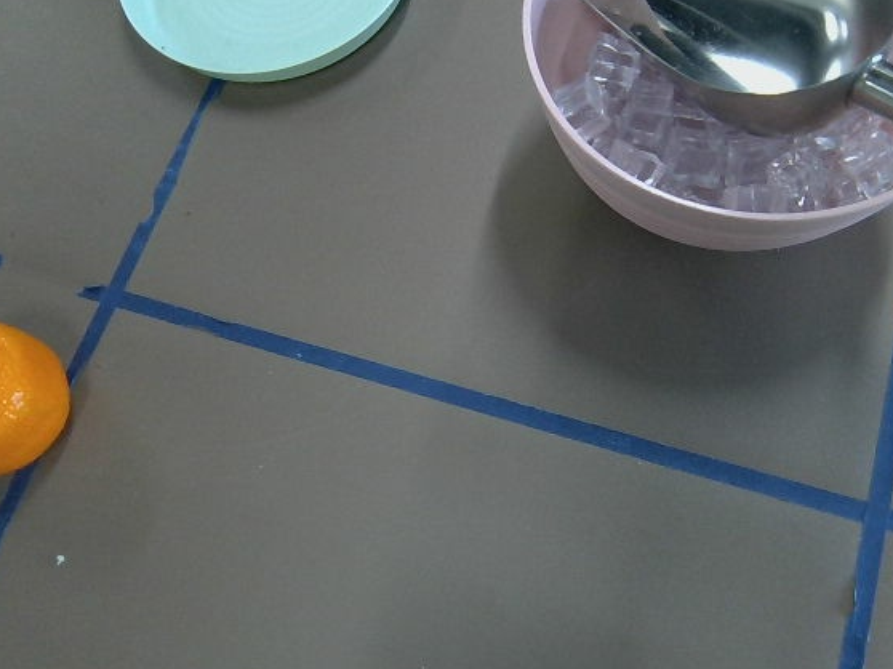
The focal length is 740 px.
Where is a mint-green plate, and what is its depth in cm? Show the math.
Pixel: (240, 23)
Edge pixels: (132, 24), (381, 24)
Span in the image = 381 - 132 = 249 px
Real span ≈ 15.0 cm
Depth = focal length · real span / span in the image = 740 · 15.0 / 249 = 44.6 cm
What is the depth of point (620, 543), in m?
0.34
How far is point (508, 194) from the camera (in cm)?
40.1
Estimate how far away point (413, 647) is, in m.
0.34
